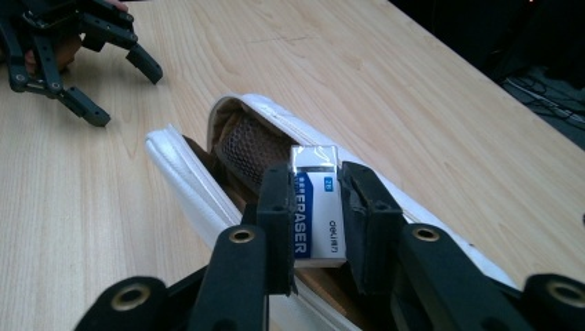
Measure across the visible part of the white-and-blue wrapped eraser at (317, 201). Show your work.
True size: about 3.6 cm
Endpoints: (316, 146), (320, 266)
Size in the image = sqrt((320 - 316)^2 + (266 - 146)^2) = 120 px
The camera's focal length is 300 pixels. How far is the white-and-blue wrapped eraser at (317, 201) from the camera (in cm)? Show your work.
Distance from the camera = focal length * true size / size in the image = 300 * 3.6 / 120 = 9.0 cm
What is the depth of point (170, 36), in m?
0.41
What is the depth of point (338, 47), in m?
0.44
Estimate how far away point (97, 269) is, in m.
0.21
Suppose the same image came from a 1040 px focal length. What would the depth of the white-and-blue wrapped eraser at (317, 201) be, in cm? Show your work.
Distance from the camera = focal length * true size / size in the image = 1040 * 3.6 / 120 = 31.2 cm
